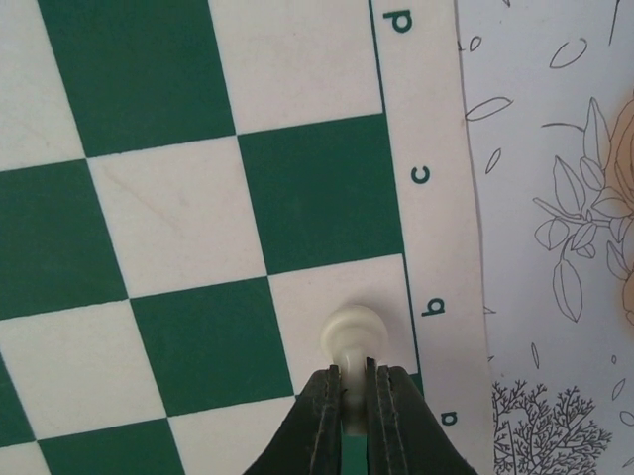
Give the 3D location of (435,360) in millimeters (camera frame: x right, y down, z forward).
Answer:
(35, 36, 122)

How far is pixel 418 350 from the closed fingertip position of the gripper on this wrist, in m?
0.03

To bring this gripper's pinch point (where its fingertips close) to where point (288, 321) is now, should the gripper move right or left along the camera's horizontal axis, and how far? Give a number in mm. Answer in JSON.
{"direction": "left", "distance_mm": 18}

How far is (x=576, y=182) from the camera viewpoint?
0.365 ft

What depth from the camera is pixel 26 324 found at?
0.12 m

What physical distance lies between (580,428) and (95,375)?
14.9 centimetres

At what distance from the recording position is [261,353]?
0.12 meters

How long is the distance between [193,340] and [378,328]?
0.05 m

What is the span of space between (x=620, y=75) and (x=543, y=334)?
0.07 metres

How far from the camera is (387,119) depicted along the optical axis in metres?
0.11

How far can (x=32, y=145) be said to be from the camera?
0.353 ft

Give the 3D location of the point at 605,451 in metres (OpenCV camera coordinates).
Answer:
(0.096, 0.072, 0.132)

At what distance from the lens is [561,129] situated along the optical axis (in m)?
0.11

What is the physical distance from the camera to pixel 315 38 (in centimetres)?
10.2

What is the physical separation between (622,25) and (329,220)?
0.296ft

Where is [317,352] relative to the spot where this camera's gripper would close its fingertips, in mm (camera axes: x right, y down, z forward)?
(-10, -2, 26)

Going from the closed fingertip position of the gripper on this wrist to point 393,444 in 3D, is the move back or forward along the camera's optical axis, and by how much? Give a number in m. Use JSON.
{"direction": "back", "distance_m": 0.032}

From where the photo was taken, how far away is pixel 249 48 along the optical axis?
10.3 centimetres

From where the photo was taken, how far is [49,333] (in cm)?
11.9

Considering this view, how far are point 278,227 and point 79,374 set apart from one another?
69mm

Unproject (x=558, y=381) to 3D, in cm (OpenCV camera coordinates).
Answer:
(7.5, 4.5, 12.5)

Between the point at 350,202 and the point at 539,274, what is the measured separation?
59 millimetres
